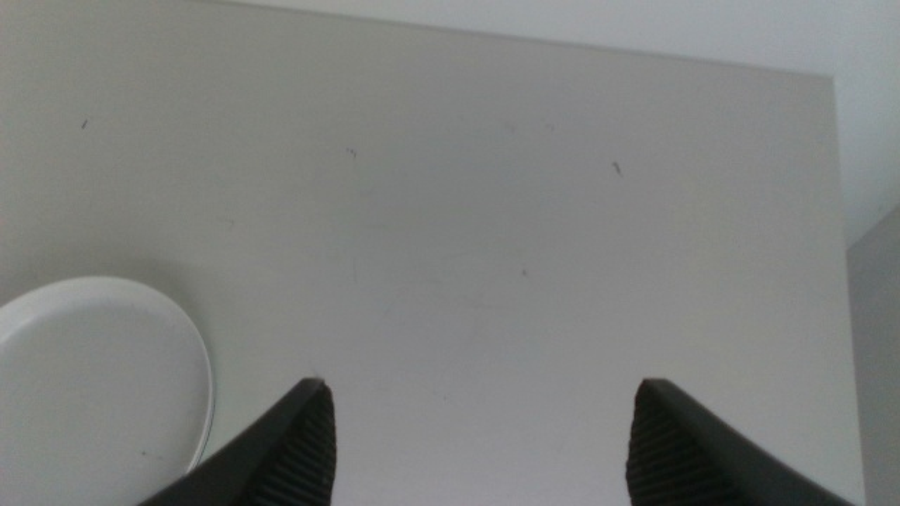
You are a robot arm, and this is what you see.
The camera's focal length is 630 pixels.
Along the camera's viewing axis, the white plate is 41.4 centimeters out.
